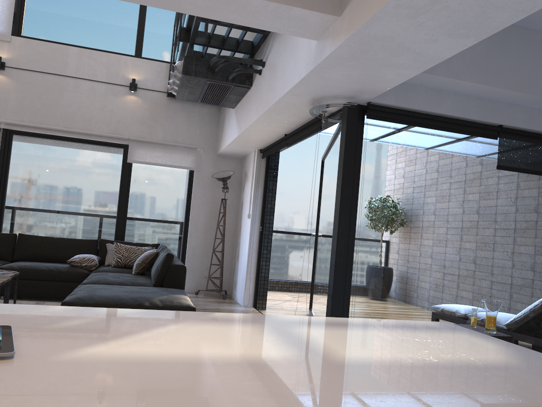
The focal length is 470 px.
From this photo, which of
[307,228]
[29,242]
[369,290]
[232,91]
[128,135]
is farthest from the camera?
[307,228]

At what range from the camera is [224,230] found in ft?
21.9

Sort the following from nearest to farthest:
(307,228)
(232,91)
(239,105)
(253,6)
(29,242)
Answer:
(253,6) < (232,91) < (239,105) < (29,242) < (307,228)

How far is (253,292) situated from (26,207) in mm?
3303

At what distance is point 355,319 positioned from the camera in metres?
1.62

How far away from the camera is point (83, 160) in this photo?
21.6 feet

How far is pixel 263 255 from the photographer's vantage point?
614cm

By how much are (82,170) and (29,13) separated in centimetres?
224

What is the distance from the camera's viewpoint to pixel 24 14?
6.41 meters

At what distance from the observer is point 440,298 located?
3.91 meters

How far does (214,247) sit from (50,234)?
2243mm

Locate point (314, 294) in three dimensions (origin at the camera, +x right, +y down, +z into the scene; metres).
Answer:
(0.53, 1.01, 5.66)

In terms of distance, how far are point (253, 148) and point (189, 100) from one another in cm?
102

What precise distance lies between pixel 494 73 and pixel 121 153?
4973 millimetres

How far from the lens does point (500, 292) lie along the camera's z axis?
4.07 m

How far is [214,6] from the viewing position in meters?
2.65

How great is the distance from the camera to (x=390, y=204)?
12.5 ft

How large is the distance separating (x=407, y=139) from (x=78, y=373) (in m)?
3.49

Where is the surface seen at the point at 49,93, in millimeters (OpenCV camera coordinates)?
(-3027, -1600, 6413)

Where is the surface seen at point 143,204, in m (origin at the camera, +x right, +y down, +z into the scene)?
(-1.85, -0.09, 6.79)

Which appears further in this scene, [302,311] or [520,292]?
[302,311]

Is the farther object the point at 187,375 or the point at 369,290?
the point at 369,290

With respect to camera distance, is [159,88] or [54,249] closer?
[54,249]
